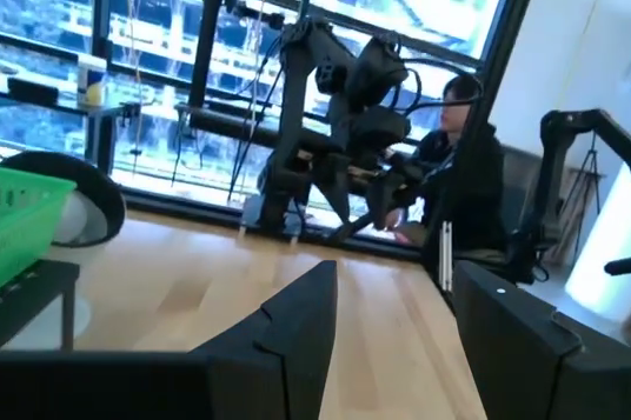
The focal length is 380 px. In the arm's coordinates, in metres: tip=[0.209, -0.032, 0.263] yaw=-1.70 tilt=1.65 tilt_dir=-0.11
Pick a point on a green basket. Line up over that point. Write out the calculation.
Green basket: pixel (21, 197)
Going straight down, the gripper lands: below the picture
Error right in the picture ≈ -0.240 m
Error up in the picture ≈ 0.164 m
Picture right, in the arm's axes = (cos(yaw), sin(yaw)) = (cos(-1.70), sin(-1.70)) = (-0.129, -0.992)
Picture up, in the arm's axes = (-sin(yaw), cos(yaw)) = (0.992, -0.129)
Move = error right × picture right + error up × picture up = -0.240 × (-0.129, -0.992) + 0.164 × (0.992, -0.129) = (0.194, 0.217) m
Goal = tip + move = (0.209, -0.032) + (0.194, 0.217) = (0.403, 0.185) m
Length of the move = √(0.194² + 0.217²) = 0.291 m
Lined up before moving (within 0.02 m)? 0.291 ≥ 0.02, so no
